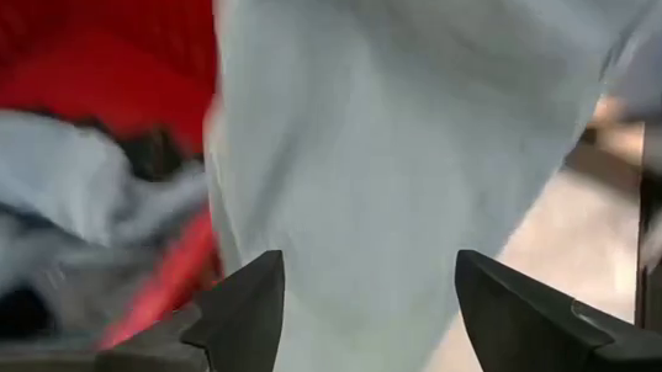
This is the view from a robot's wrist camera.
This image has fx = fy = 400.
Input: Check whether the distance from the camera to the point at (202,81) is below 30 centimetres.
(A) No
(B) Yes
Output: A
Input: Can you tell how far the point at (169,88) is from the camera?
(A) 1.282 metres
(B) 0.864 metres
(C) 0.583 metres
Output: C
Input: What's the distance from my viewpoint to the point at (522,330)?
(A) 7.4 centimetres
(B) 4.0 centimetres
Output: A
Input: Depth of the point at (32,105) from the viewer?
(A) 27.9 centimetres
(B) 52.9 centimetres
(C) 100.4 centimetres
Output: B
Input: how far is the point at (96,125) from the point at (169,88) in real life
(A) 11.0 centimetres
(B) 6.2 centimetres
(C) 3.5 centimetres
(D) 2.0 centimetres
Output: A
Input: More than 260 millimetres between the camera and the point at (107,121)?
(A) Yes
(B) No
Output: A
